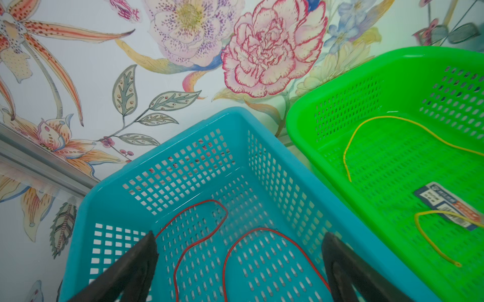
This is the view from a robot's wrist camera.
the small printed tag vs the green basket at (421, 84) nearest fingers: small printed tag
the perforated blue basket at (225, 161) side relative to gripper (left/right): left
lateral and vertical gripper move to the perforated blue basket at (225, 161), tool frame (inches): left by 1.0 / down by 2.8
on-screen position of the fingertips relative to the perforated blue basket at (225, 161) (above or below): below
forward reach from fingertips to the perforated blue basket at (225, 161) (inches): 7.8
